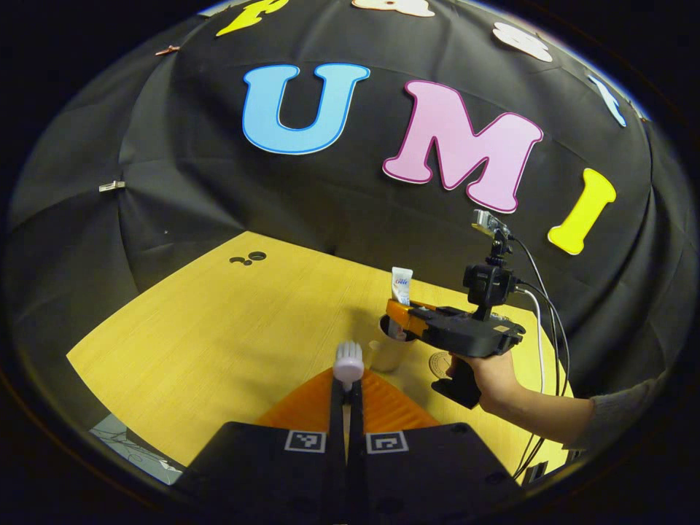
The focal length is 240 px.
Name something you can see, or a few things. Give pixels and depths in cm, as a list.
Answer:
- cup [389, 353]: 35.3 cm
- wooden desktop [212, 343]: 35.3 cm
- toothbrush [349, 362]: 12.0 cm

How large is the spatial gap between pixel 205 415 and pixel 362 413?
1.034 feet

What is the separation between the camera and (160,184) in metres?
0.55

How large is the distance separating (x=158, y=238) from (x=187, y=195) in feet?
0.69

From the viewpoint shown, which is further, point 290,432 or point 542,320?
point 542,320

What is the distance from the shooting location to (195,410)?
224mm

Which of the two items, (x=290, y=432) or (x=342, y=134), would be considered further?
(x=342, y=134)

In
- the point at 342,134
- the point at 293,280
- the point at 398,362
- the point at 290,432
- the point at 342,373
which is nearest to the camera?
the point at 290,432

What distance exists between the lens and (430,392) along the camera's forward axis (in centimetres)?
35.2

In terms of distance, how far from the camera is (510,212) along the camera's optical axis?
1.647 ft

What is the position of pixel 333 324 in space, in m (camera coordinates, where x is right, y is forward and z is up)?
(-0.035, 0.482, -0.149)

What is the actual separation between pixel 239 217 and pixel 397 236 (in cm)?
52.2

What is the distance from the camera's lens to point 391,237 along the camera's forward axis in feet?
2.12

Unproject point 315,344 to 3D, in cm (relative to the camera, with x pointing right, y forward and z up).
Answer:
(-6.6, 41.9, -17.8)

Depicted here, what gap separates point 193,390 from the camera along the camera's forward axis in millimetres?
254

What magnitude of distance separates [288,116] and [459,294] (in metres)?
0.77

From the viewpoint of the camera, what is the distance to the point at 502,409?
0.16 m

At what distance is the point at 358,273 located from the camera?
2.260ft
